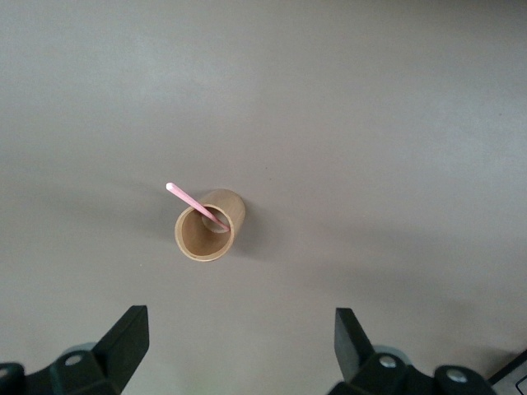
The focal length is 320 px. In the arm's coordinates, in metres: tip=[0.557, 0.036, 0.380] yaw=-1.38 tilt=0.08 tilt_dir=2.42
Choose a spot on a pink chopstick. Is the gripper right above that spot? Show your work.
Pink chopstick: pixel (173, 188)
Where the gripper would land: (271, 196)
Gap right in the picture ≈ -0.095 m
Gap up in the picture ≈ 0.042 m
Picture right, in the arm's axes = (cos(yaw), sin(yaw)) = (cos(-1.38), sin(-1.38)) = (0.190, -0.982)
Picture up, in the arm's axes = (-sin(yaw), cos(yaw)) = (0.982, 0.190)
Move = gap right × picture right + gap up × picture up = -0.095 × (0.190, -0.982) + 0.042 × (0.982, 0.190) = (0.023, 0.101) m
New position = tip + move = (0.557, 0.036) + (0.023, 0.101) = (0.580, 0.137) m
Length of the move = √(0.023² + 0.101²) = 0.104 m
Lined up (within 0.02 m)? 0.104 ≥ 0.02, so no
